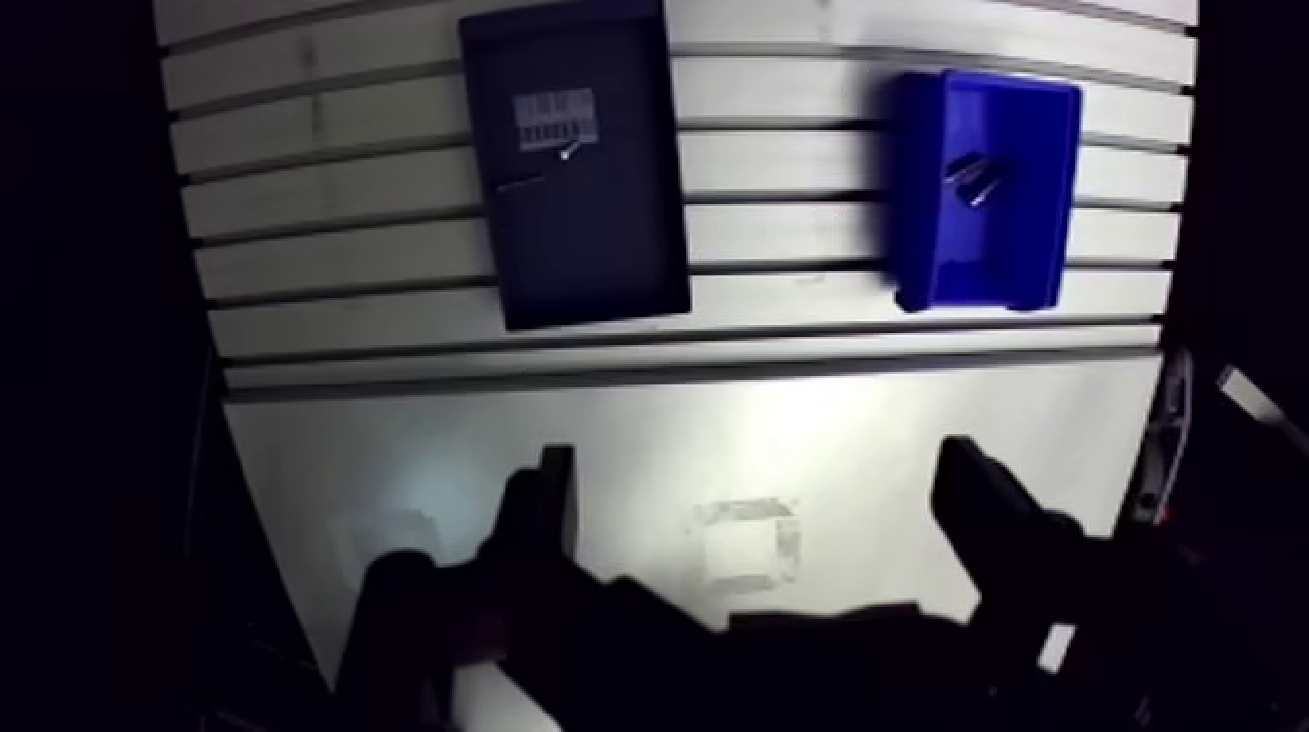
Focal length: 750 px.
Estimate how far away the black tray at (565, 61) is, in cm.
48.7
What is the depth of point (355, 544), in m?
0.597
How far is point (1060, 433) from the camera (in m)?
0.560
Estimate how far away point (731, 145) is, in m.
0.475
